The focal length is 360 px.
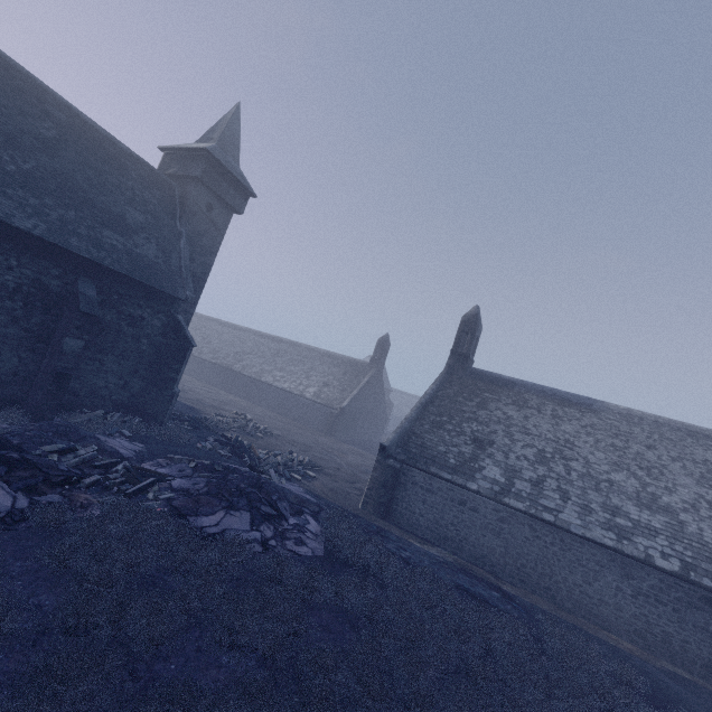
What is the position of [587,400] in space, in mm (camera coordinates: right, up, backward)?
(13004, -2505, -20093)

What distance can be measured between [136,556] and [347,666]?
493 cm

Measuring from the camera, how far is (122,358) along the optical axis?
17242 millimetres

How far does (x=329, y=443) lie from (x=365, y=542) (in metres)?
20.6

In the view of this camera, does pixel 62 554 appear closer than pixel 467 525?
Yes

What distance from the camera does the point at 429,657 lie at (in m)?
7.82

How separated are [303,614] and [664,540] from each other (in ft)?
45.3

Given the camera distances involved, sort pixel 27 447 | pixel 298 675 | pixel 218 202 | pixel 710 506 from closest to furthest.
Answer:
pixel 298 675 < pixel 27 447 < pixel 710 506 < pixel 218 202

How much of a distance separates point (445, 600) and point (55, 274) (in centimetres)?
1830

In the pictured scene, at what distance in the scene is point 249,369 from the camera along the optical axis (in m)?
44.3

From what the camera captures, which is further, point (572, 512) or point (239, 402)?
point (239, 402)

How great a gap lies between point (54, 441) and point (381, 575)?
37.2 ft

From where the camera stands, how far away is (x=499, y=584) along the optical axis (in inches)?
543

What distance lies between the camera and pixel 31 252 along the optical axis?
13468 mm

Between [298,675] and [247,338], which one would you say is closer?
[298,675]

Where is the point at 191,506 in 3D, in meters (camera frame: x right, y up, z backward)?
(-5.06, -4.66, -11.08)

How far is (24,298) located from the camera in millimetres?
13593

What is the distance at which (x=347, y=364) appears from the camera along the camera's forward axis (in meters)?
44.2

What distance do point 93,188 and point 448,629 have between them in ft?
70.1

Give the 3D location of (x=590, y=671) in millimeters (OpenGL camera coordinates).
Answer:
(6295, -8462, -9580)

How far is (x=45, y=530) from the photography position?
8.22 metres

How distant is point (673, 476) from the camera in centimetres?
1559

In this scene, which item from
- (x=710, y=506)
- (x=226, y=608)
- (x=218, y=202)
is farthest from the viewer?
(x=218, y=202)
